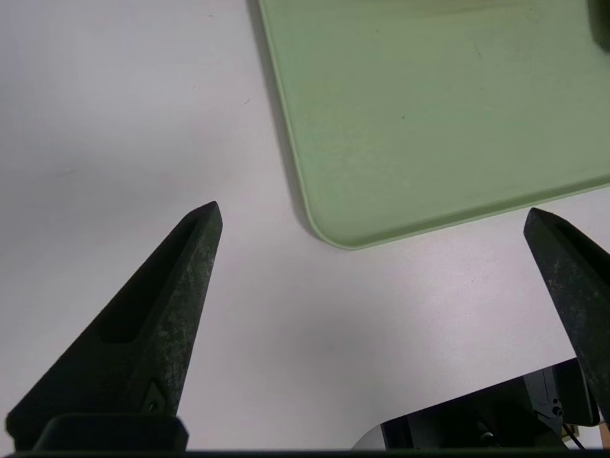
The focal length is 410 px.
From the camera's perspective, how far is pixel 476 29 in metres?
0.31

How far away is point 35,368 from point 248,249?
161mm

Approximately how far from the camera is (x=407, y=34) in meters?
0.30

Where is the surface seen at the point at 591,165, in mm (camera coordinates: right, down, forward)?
(241, -53, 323)

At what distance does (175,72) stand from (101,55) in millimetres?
47

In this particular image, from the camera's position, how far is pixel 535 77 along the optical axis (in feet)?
1.03

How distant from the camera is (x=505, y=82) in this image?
0.31m

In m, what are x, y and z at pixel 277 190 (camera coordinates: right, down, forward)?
(-0.019, -0.028, 0.299)

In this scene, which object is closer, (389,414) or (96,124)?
(96,124)

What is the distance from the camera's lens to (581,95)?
319 millimetres

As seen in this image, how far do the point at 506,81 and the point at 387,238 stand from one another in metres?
0.16

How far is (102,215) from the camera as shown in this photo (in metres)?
0.29

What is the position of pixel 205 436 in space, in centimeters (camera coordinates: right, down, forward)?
(-7.2, 15.2, 30.4)

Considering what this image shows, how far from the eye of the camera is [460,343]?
1.058ft

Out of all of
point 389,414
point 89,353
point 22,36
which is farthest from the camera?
point 389,414

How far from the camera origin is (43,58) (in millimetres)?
279

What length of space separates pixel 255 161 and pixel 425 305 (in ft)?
0.56

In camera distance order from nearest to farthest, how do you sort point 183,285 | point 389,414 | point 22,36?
point 183,285
point 22,36
point 389,414

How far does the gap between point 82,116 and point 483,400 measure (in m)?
0.44

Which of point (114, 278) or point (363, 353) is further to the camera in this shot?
point (363, 353)

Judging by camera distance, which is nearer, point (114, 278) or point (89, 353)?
point (89, 353)

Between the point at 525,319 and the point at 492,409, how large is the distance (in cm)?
14.5

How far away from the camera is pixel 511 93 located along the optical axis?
0.31m
